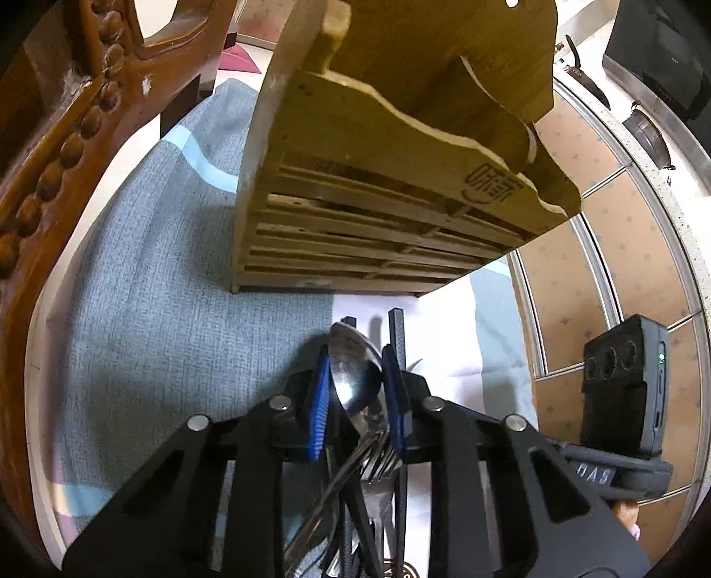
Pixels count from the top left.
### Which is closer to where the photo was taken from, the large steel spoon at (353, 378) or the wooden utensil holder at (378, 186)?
the wooden utensil holder

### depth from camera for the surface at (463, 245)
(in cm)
12 cm

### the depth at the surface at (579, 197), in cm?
10 cm

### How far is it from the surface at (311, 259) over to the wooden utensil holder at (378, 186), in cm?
5 cm

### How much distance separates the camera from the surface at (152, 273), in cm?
12 cm

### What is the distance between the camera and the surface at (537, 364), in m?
0.58 m

